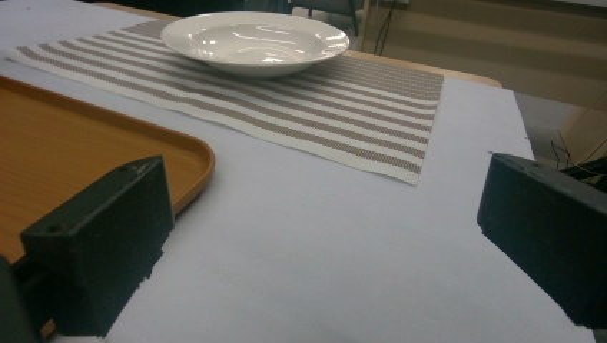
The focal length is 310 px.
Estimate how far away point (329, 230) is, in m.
0.18
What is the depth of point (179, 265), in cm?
15.4
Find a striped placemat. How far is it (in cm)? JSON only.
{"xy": [348, 110], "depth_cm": 29.5}
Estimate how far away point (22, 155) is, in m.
0.20
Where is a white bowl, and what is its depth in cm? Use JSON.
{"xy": [255, 45], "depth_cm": 40.7}
